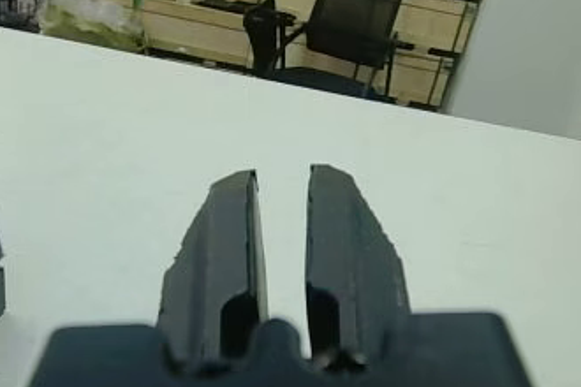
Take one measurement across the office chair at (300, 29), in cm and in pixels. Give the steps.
Physical span: about 71.0 cm
Endpoints: (246, 23), (393, 41)
Apparent span = sqrt((393 - 246)^2 + (41 - 23)^2) = 148 px
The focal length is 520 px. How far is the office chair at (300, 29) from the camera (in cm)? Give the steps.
Depth = focal length * physical span / apparent span = 520 * 71.0 / 148 = 249.5 cm
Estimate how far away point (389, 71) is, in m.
2.726
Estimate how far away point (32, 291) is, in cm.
22.4
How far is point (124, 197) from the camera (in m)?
0.321
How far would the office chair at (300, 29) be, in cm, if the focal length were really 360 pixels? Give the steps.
Depth = focal length * physical span / apparent span = 360 * 71.0 / 148 = 172.7 cm
